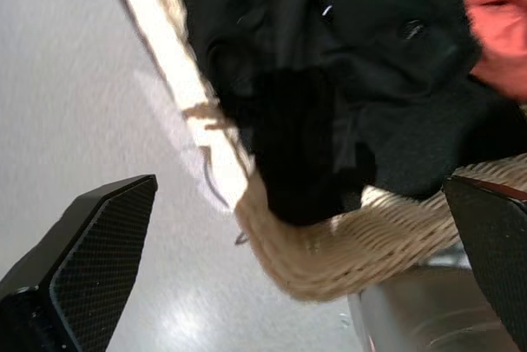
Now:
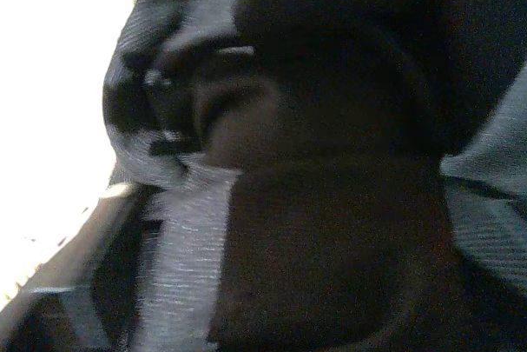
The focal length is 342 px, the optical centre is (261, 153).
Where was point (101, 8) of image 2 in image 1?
out of view
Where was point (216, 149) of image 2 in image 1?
out of view
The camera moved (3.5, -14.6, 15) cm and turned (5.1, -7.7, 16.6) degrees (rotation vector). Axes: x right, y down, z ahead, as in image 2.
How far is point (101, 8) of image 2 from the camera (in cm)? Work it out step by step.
Match in image 1: out of view, so can't triangulate
Depth by eye ≈ 12.0 cm
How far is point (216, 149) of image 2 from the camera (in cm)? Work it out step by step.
Match in image 1: out of view, so can't triangulate
Depth by eye ≈ 8.3 cm
